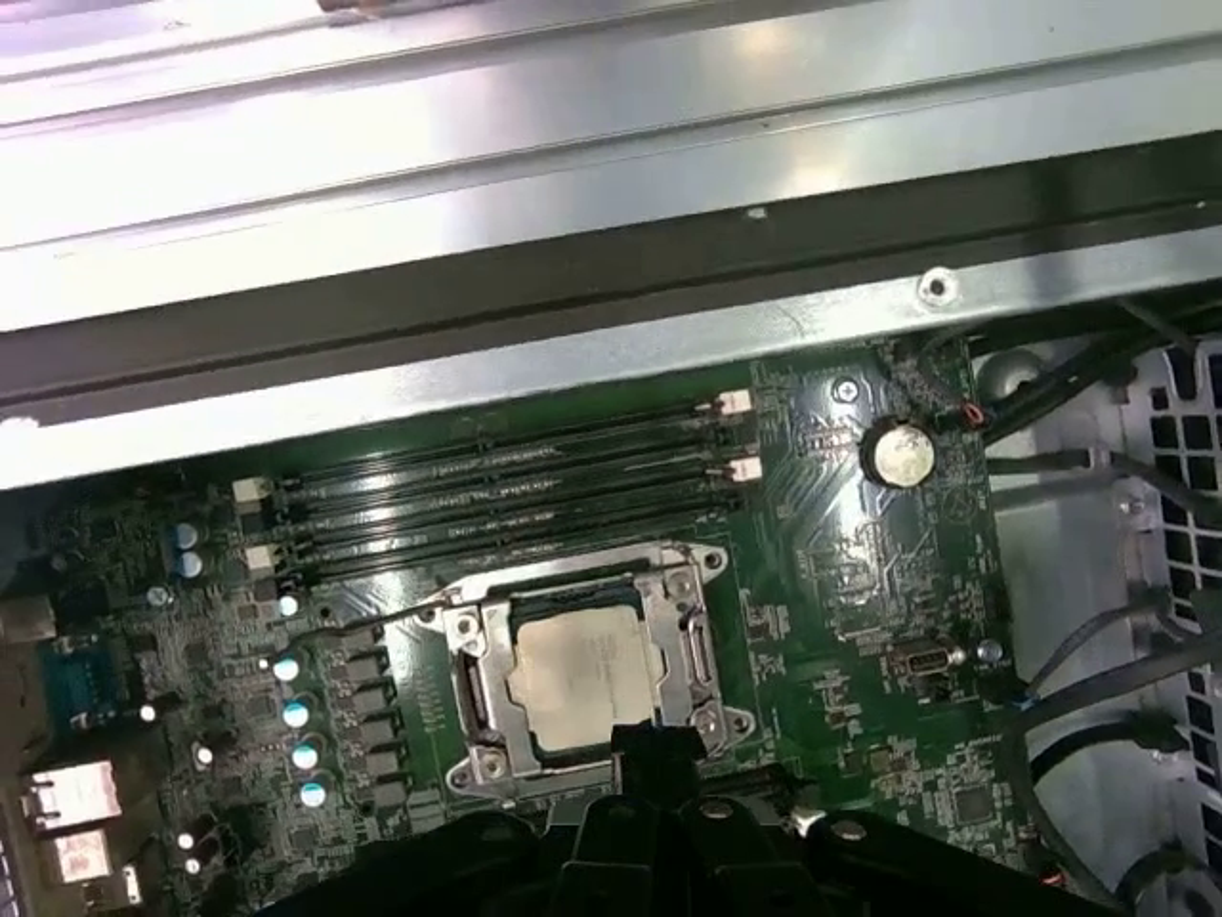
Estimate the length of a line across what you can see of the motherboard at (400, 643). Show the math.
Actual span: about 31.0 cm
Edges: (43, 669), (1005, 600)
Apparent span = sqrt((1005 - 43)^2 + (669 - 600)^2) = 964 px
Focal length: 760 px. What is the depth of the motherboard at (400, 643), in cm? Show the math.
Distance = focal length * actual span / apparent span = 760 * 31.0 / 964 = 24.4 cm
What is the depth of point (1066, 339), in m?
0.27
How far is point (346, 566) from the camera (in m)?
0.24
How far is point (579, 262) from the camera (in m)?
0.09
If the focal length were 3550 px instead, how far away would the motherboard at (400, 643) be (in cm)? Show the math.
Distance = focal length * actual span / apparent span = 3550 * 31.0 / 964 = 114.2 cm
